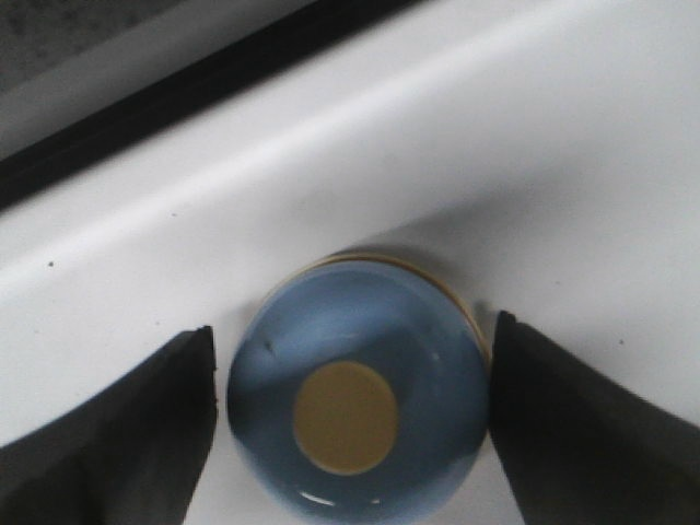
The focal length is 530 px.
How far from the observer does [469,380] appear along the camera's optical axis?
4.31 inches

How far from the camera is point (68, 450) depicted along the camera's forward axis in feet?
0.23

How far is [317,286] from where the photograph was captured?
0.12 m

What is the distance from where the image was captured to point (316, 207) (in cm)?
14.8

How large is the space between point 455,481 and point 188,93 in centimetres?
12.0

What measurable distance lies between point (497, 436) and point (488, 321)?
36 millimetres

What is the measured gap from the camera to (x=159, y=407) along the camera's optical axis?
0.09 metres

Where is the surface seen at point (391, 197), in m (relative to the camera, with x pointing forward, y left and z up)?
(0.146, -0.011, 0.011)

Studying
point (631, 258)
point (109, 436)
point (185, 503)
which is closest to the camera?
point (109, 436)

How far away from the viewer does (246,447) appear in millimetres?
111

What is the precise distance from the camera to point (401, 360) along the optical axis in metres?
0.10

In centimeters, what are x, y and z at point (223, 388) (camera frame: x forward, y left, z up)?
(14.4, 3.4, -4.0)

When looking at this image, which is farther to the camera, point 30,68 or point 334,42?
point 334,42

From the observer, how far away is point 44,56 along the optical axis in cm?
9.1

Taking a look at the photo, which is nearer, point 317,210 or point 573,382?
point 573,382

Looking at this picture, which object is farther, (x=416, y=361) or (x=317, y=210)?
(x=317, y=210)

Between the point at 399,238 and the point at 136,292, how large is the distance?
0.07 metres

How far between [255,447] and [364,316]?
3.5cm

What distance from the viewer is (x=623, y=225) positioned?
139mm

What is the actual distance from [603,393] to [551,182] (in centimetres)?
7.2

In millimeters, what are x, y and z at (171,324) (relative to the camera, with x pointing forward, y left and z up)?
(149, 50, -24)

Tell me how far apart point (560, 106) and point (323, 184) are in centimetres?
6.7

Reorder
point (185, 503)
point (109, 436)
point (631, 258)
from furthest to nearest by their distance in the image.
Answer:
point (631, 258) → point (185, 503) → point (109, 436)
